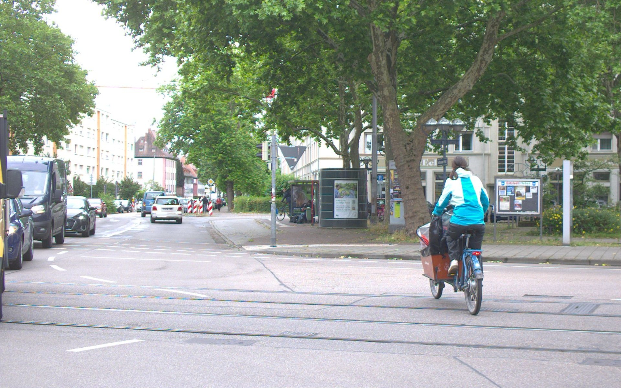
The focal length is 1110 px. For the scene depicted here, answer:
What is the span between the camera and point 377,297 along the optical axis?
47.2 feet

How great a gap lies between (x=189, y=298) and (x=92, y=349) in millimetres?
4341

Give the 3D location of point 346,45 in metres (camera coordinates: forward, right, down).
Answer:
(46.65, 1.62, -6.06)

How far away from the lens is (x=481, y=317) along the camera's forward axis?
1219 cm

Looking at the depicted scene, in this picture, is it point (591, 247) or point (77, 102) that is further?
point (77, 102)

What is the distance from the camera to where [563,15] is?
35.7 meters

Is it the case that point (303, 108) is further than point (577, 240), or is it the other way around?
point (303, 108)

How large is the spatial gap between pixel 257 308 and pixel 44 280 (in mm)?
5018

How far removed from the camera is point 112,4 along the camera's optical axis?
33120mm

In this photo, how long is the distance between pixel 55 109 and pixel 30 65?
3387 mm

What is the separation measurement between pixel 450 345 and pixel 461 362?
3.57 feet

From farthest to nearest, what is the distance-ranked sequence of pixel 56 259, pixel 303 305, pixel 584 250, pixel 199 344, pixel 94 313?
pixel 584 250
pixel 56 259
pixel 303 305
pixel 94 313
pixel 199 344

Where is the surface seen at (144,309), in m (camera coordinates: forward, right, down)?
(12.77, -1.89, 1.37)

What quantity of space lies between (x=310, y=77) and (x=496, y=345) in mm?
47287

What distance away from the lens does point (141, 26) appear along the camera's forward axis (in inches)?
1372

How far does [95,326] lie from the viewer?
1121 cm

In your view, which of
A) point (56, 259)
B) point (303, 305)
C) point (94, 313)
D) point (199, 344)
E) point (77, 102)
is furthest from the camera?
point (77, 102)

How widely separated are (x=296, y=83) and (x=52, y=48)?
91.9 feet

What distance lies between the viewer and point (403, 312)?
12548mm

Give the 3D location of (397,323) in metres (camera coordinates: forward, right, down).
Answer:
(11.59, 0.93, 1.39)

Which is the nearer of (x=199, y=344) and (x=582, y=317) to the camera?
(x=199, y=344)

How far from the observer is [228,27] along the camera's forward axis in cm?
3748

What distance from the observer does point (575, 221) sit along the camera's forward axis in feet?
101
